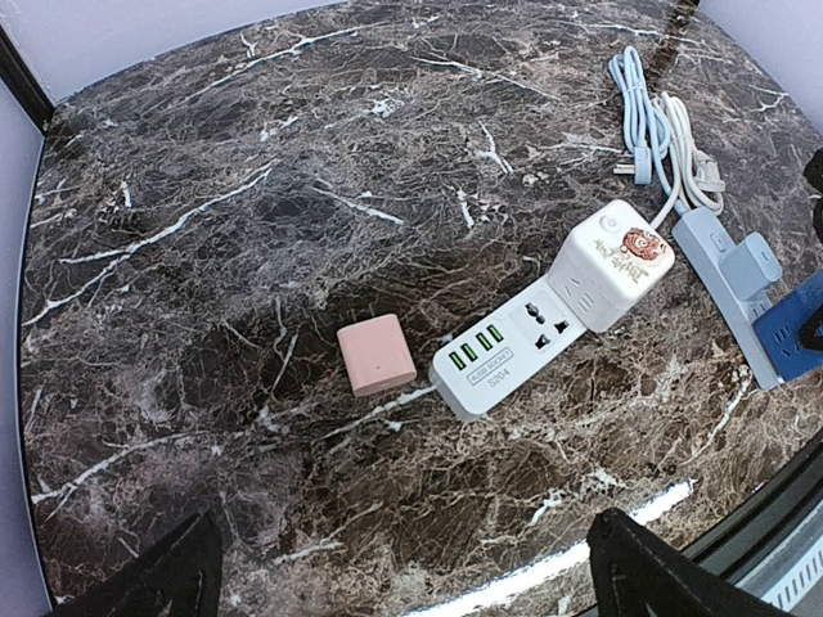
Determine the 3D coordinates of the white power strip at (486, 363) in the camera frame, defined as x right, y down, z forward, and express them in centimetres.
(5.4, 3.3, 27.2)

